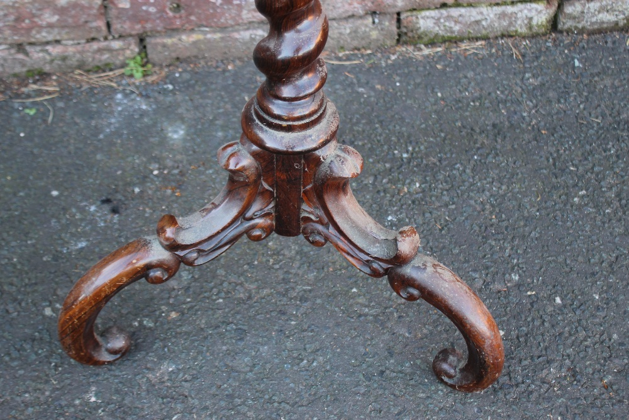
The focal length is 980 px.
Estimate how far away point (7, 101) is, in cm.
84.7
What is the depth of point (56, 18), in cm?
84.8
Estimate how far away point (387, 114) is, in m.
0.859
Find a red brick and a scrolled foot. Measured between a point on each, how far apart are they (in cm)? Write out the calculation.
Red brick: pixel (259, 30), depth ~ 89.3 cm
Scrolled foot: pixel (462, 316), depth ~ 61.9 cm
Offset across the image ~ 27.0 cm
Depth offset = 89.3 - 61.9 = 27.4 cm
Distance = sqrt(offset across the image**2 + depth offset**2) = sqrt(27.0**2 + 27.4**2) = 38.5 cm
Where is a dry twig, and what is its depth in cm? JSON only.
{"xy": [37, 98], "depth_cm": 85.4}
